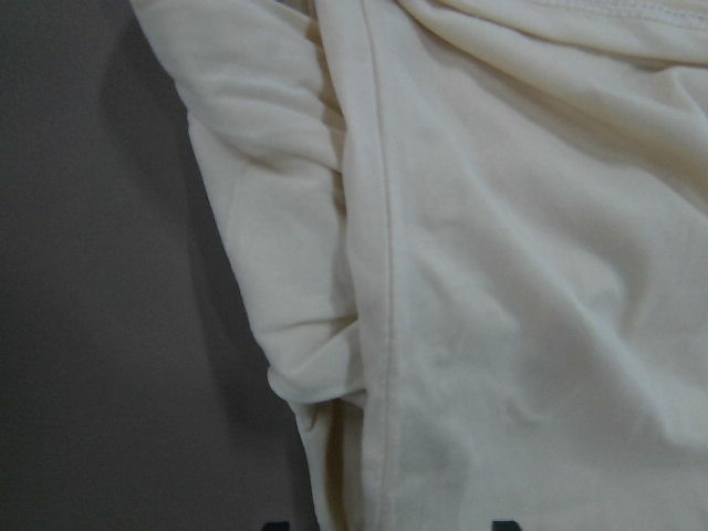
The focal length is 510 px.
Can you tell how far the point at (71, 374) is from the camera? 152 millimetres or so.
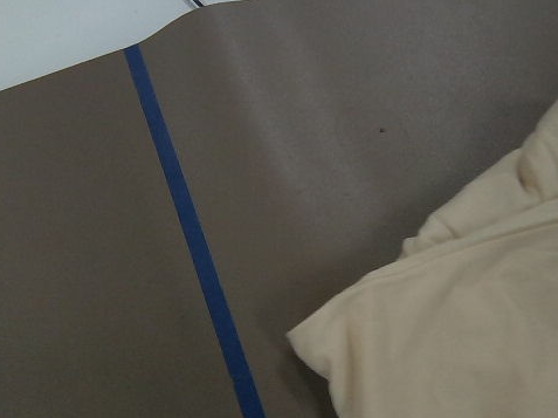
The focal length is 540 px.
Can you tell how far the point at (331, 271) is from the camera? 288 millimetres or so.
